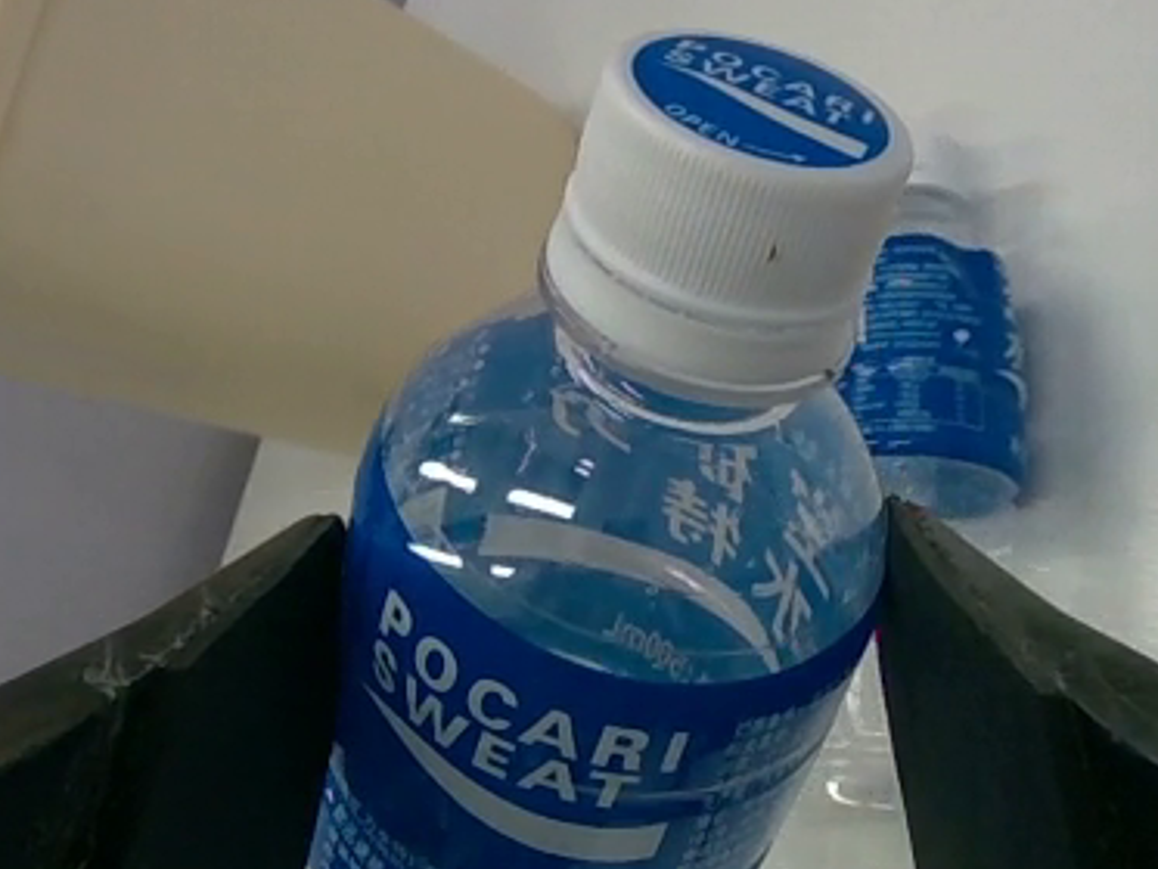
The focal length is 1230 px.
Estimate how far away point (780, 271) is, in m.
0.11
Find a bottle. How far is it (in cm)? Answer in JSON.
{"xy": [622, 532], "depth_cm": 11.7}
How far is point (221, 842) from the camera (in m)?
0.10
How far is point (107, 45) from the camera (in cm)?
44.1
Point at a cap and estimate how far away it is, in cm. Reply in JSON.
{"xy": [737, 175], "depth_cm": 10.4}
